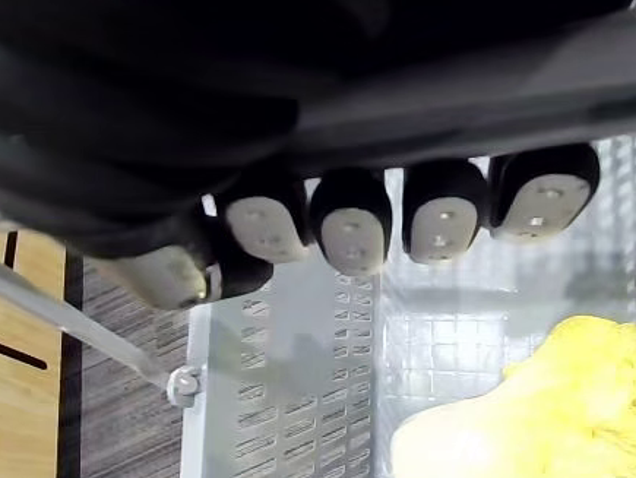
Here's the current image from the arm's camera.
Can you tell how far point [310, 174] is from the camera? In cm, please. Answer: Around 8.1 cm.
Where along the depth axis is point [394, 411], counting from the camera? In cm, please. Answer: Around 32.8 cm.
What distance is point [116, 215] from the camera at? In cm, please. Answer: Around 7.0 cm.
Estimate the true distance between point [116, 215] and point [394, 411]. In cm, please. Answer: Around 30.5 cm.
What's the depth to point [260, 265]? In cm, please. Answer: Around 9.7 cm.
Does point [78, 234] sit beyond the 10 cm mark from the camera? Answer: No.
